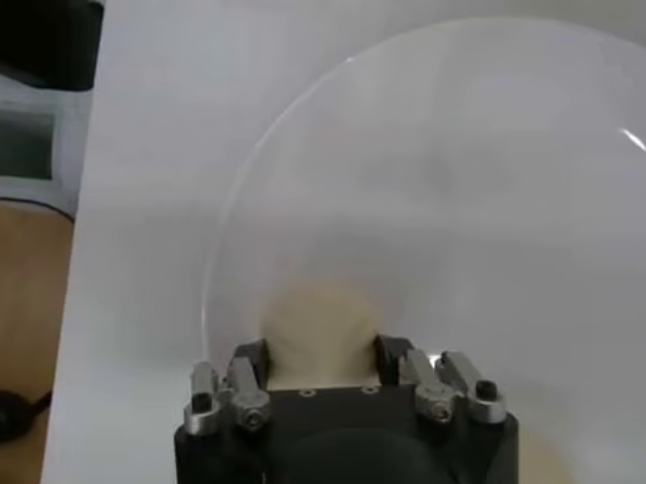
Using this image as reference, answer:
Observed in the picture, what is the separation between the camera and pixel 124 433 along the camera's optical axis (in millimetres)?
240

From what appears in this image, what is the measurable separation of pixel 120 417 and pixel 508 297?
23.2 centimetres

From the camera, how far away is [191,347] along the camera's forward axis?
0.245 m

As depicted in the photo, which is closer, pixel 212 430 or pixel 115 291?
pixel 212 430

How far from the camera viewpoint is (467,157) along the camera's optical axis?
24.9 centimetres

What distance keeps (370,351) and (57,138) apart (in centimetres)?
75.1

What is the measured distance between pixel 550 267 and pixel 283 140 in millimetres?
167

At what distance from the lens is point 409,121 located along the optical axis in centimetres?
24.6

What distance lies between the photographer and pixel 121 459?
239 millimetres

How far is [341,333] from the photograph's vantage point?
223mm

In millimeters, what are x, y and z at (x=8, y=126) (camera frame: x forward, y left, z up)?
(737, 557, 204)

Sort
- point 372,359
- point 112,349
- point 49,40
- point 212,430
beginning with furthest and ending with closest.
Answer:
point 49,40
point 112,349
point 372,359
point 212,430

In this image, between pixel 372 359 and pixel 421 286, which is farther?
pixel 421 286

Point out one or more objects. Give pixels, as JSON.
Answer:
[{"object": "bun", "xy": [320, 325]}]

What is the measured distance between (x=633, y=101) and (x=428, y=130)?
11.2 centimetres

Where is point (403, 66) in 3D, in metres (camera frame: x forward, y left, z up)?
(0.241, -0.044, 0.096)

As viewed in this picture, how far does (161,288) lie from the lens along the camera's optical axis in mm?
247

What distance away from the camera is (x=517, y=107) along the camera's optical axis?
0.248 m
